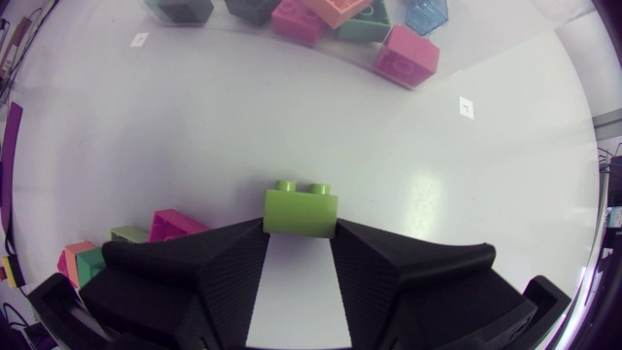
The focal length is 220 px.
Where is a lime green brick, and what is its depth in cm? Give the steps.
Location: (298, 212)
Edge pixels: (264, 205), (337, 212)
Apparent size = √((337 - 264)² + (212 - 205)²) = 73 px
True size ≈ 3.1 cm
Distance from the camera = focal length · true size / apparent size = 220 · 3.1 / 73 = 9.3 cm
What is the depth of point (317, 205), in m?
0.092
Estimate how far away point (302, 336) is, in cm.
11.5
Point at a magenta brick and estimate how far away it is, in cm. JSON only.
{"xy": [406, 59], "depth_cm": 10.1}
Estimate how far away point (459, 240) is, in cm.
12.3
